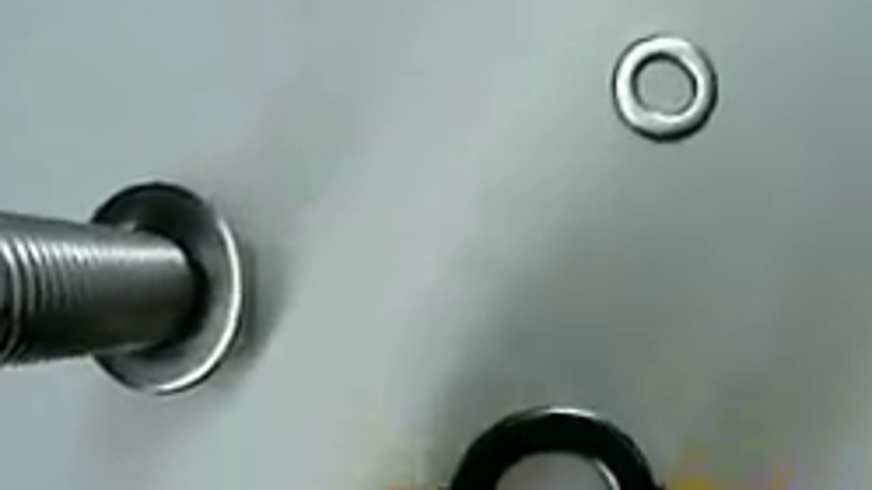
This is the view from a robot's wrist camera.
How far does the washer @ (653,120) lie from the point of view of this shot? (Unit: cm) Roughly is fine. 13 centimetres
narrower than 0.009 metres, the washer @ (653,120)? No
